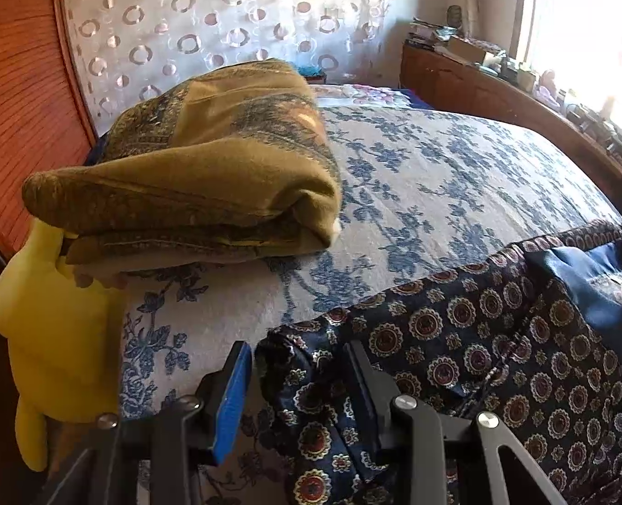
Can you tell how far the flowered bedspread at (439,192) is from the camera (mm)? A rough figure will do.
212
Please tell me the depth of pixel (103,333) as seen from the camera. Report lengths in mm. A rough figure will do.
231
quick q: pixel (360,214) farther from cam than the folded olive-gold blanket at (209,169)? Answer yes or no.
yes
